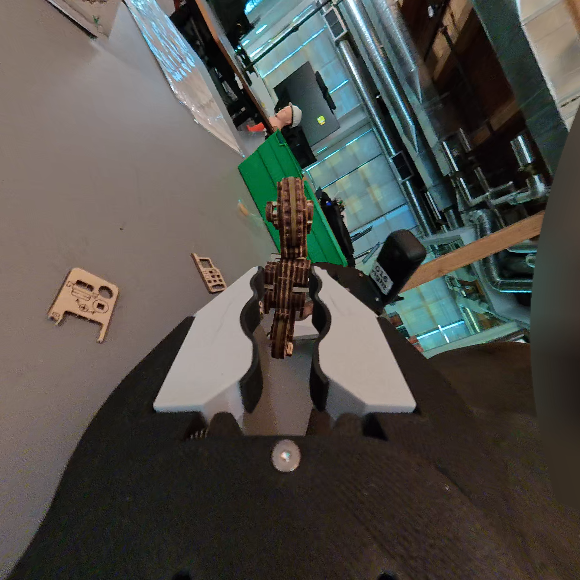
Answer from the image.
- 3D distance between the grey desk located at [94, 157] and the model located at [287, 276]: 0.15 meters
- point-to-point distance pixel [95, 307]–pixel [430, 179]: 5.58 meters
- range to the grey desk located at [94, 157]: 0.16 meters
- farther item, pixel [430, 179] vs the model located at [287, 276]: Pixel [430, 179]
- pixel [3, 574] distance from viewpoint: 0.07 meters
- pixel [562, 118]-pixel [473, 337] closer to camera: Pixel [562, 118]
